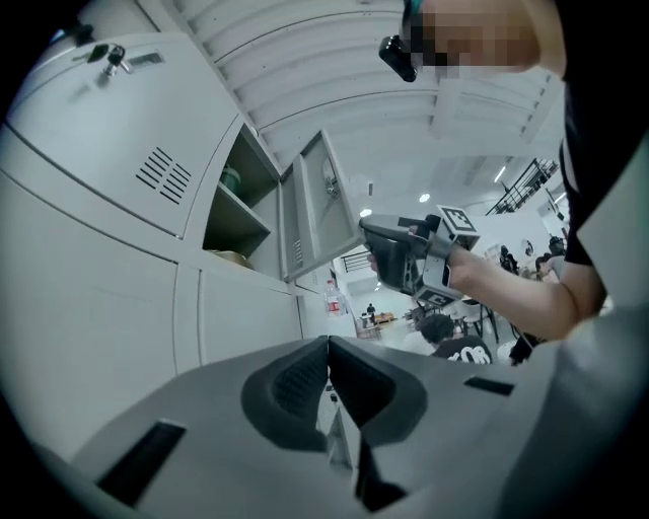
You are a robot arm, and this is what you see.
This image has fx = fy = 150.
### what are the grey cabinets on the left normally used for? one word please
storage

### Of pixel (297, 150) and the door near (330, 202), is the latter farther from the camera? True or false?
False

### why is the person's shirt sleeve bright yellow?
it isn't yellow, the sleeve looks black.

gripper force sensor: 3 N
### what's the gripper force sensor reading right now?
3 N

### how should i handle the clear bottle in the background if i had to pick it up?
grip it gently around the middle and keep it upright so you don't squash it or spill anything.

